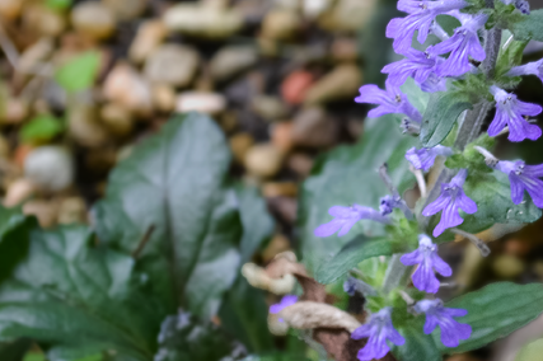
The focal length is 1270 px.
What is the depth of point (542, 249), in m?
0.33
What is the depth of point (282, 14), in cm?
36.9
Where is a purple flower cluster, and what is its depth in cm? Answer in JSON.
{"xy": [459, 19], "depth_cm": 19.9}
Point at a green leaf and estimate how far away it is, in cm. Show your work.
Position in the image: (177, 212)
Endpoints: (167, 123), (192, 312)
Apparent size = sqrt((192 - 167)**2 + (312 - 123)**2) = 191 px
Physical size ~ 4.0 cm
Distance = focal length * physical size / apparent size = 1270 * 4.0 / 191 = 26.6 cm
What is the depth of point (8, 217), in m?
0.26
